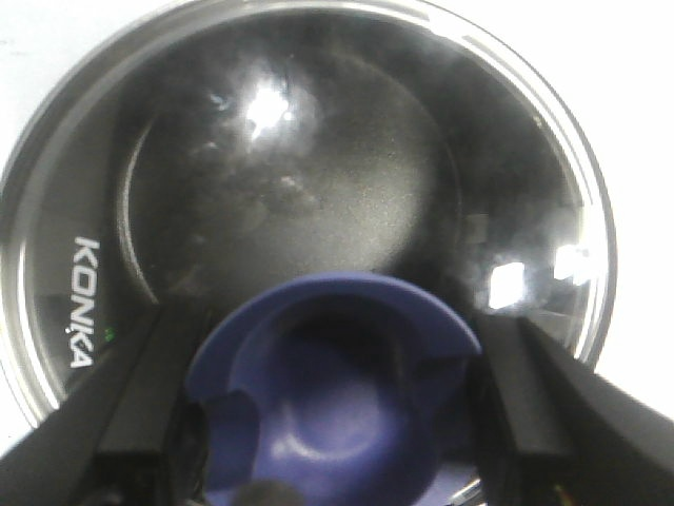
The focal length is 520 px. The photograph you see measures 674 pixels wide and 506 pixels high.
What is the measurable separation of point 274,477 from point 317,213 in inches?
5.06

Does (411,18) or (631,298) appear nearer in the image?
(411,18)

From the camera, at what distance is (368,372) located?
0.347ft

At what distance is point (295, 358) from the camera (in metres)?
0.105

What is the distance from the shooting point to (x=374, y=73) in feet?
0.664

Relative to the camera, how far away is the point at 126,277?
0.661 ft

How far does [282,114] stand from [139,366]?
5.30 inches

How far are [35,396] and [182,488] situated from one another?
76 mm

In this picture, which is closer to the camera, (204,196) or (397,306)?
(397,306)

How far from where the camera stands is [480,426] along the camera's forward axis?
0.305 ft

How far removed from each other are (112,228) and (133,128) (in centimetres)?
3.8

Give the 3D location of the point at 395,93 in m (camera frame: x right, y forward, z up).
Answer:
(0.023, 0.206, 0.054)

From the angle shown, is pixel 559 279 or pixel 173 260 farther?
pixel 173 260

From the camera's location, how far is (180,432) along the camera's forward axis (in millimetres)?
85

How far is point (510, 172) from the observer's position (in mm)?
187

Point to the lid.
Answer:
(316, 200)

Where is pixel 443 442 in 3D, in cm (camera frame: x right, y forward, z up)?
(2.0, 9.8, -4.0)

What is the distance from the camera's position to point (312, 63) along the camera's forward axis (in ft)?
0.653
